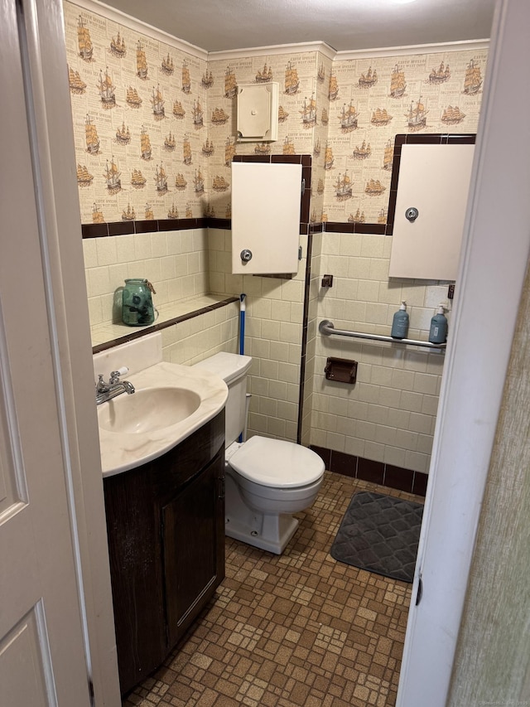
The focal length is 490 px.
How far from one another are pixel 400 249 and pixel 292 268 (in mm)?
573

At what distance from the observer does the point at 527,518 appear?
62 cm

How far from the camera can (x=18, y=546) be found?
3.02 feet

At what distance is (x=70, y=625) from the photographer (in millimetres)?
1119

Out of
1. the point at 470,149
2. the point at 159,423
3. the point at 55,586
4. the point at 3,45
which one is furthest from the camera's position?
the point at 470,149

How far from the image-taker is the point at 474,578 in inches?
26.9

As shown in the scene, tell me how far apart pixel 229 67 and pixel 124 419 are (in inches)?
73.1

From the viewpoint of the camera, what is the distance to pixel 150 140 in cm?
229

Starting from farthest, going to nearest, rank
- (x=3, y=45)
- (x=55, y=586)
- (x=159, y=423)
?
1. (x=159, y=423)
2. (x=55, y=586)
3. (x=3, y=45)

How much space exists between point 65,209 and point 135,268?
53.3 inches

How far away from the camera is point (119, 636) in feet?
4.99

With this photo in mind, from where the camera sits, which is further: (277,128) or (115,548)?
(277,128)

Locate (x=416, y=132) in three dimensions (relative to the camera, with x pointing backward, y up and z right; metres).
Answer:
(-2.43, 1.09, 0.75)

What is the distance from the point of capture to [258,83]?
2475 millimetres

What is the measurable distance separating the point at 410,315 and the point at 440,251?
37 centimetres

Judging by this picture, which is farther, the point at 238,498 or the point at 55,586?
the point at 238,498

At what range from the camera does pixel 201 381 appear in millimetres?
1949

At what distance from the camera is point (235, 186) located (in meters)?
2.36

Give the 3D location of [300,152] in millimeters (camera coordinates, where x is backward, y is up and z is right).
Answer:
(-2488, 1009, 177)

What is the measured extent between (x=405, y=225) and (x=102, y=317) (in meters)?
1.56

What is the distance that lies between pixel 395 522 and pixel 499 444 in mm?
2195

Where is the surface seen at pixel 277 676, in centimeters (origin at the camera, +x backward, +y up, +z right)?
(-178, -116, 5)

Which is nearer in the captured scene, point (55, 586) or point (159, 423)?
point (55, 586)
